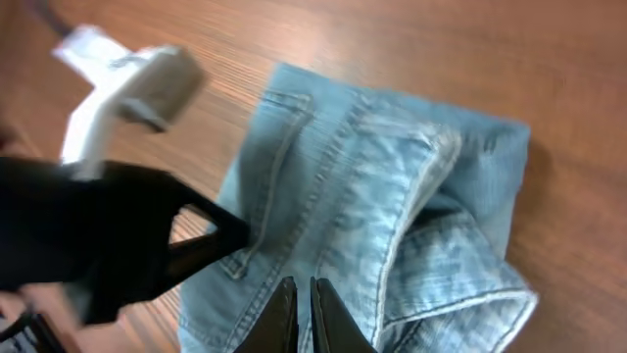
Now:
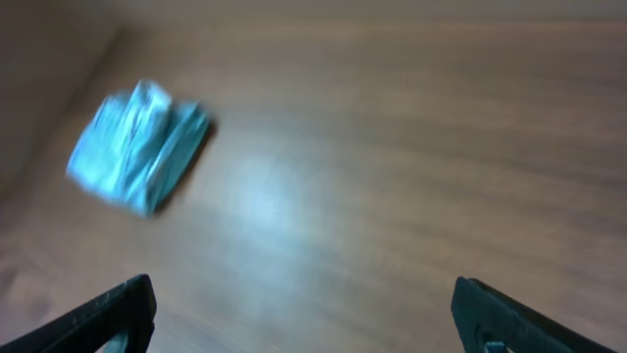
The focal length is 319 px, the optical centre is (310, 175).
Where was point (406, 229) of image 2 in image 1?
[596, 181]
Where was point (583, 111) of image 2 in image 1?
out of view
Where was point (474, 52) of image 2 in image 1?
out of view
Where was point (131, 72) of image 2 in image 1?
out of view
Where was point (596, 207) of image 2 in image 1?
out of view
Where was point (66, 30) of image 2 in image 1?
out of view
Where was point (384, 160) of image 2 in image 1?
[568, 22]
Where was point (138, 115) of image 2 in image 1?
out of view
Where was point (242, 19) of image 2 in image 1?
out of view
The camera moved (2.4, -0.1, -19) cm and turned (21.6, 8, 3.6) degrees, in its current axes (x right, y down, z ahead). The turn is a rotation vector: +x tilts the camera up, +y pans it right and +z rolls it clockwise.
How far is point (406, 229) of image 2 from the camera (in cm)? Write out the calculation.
Match in image 1: (596, 181)
Lens distortion: small
Without the rotation = (596, 181) rotated by (-21.6, -8, -3.6) degrees = (543, 284)
Disparity in x = 543 - 406 = 137 px
Pixels from centre = 543 - 310 = 233 px
Depth = (focal length * move right - pixels from centre * move ahead) / disparity = (319 * 2.4 - 233 * (-19)) / 137 = (765.6 - (-4427)) / 137 = 5192.6 / 137 = 37.9 cm
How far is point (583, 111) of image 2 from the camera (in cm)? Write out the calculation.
Match in image 1: out of view, so can't triangulate
Depth by eye ≈ 36.5 cm
